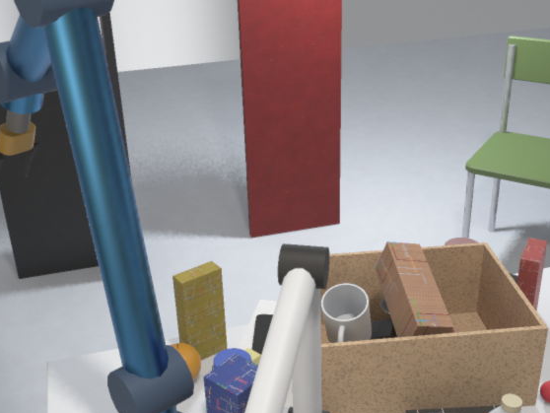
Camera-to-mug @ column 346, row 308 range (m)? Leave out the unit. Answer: 1.38
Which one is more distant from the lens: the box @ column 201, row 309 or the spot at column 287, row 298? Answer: box @ column 201, row 309
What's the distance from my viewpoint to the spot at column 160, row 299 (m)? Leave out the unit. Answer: 2.81
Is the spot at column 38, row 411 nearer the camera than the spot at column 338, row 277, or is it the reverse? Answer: spot at column 338, row 277
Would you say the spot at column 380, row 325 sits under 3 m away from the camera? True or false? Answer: true
